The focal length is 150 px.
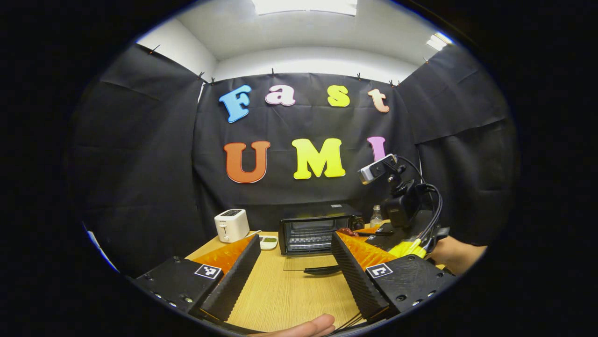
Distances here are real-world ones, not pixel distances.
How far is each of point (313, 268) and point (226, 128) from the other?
1033 millimetres

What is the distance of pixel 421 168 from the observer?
892 mm

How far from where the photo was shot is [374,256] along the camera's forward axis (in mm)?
83

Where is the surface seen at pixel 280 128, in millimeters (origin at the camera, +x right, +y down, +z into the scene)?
(-116, -331, 961)

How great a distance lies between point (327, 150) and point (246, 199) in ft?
2.06

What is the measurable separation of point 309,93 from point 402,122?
0.81 meters

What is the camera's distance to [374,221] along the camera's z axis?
0.59 m

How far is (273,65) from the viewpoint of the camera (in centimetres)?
104.9

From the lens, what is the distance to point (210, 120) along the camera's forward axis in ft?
2.87

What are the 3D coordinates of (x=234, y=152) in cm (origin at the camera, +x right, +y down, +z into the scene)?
(-40.8, -14.0, 90.0)

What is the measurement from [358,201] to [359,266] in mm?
917

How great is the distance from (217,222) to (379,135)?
3.900 ft

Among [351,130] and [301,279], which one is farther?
[351,130]

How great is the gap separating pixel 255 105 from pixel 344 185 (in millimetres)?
887

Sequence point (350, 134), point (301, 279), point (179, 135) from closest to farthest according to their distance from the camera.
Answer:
point (301, 279)
point (179, 135)
point (350, 134)

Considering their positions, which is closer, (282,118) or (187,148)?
(187,148)

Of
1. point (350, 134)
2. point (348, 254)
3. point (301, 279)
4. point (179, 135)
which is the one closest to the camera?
point (348, 254)

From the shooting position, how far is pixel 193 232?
715 mm

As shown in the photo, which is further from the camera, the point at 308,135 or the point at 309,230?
the point at 308,135

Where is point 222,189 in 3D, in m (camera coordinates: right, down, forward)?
(-0.481, 0.130, 0.864)

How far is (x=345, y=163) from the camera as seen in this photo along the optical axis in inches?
37.27

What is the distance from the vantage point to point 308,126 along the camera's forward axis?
0.97 meters

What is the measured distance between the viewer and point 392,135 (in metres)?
0.96
